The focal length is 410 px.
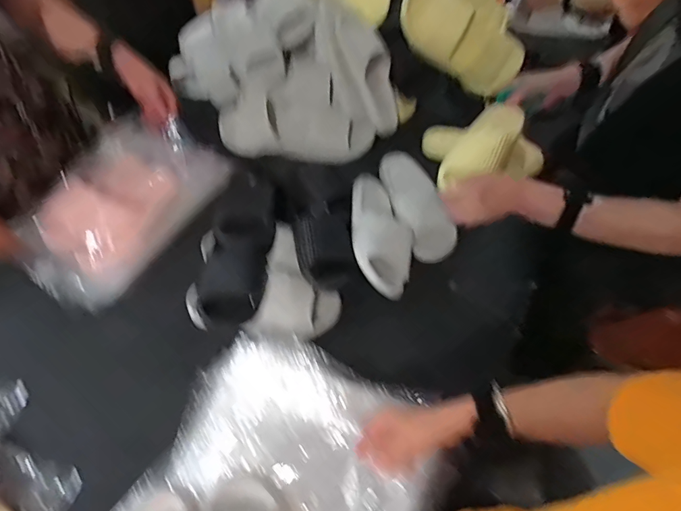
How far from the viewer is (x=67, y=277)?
0.741 metres

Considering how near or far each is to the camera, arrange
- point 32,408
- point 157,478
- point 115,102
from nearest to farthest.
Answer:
point 157,478
point 32,408
point 115,102

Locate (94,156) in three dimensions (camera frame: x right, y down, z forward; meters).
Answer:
(-0.556, -0.221, 0.898)

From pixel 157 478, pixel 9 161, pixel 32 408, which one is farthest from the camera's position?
pixel 9 161

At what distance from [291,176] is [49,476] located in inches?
25.37

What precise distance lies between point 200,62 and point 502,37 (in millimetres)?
758

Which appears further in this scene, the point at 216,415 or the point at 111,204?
the point at 111,204

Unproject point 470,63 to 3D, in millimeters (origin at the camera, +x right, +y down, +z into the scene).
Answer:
(335, -498, 1117)

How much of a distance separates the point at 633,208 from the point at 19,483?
3.040ft

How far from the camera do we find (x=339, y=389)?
1.866 ft

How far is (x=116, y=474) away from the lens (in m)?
0.567

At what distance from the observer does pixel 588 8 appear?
1.377m

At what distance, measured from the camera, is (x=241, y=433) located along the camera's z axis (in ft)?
1.746

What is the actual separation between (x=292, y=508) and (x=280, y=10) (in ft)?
3.290

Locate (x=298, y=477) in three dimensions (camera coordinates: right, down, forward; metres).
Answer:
(-0.056, 0.294, 0.516)

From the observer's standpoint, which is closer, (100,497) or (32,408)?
(100,497)

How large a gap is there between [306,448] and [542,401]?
29.8 cm

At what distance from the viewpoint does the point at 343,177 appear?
0.860 meters

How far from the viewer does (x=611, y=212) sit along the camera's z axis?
0.575 m

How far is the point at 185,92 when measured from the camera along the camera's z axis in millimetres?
1088

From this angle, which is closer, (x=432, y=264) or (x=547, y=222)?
(x=547, y=222)

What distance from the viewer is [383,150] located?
38.95 inches

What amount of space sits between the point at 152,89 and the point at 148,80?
0.020 m
